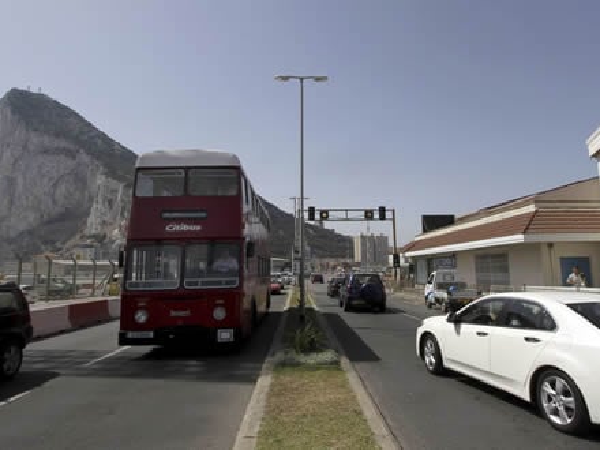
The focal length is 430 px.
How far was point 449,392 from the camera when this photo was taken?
627 cm

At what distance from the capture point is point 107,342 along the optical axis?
11981mm

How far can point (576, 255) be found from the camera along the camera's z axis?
16531mm

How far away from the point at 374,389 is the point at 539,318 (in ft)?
8.48

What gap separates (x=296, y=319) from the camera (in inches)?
576

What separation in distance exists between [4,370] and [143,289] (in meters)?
2.67

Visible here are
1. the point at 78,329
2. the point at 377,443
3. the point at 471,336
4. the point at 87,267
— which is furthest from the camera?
the point at 87,267

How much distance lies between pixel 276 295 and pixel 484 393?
32718 millimetres

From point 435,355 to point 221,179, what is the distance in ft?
18.9

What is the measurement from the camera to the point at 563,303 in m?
5.16

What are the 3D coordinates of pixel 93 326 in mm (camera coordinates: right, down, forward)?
(-7750, 3821, 16288)

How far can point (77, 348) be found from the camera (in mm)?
11118

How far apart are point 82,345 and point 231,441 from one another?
8.61 m

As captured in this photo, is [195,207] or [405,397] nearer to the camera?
[405,397]

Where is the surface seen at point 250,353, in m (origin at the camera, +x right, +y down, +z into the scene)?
(-1.13, 2.95, 9.79)

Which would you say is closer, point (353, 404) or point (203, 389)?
point (353, 404)

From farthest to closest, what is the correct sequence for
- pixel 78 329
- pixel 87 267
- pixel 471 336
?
pixel 87 267 → pixel 78 329 → pixel 471 336

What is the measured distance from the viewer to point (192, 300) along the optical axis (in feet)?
30.0

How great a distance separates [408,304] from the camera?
24.5m

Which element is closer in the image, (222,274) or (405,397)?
(405,397)

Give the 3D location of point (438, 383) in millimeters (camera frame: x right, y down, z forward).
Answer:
(2207, 2535, 6736)

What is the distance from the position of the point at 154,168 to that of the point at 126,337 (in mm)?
3675

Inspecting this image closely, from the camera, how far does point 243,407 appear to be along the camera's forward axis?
5832mm
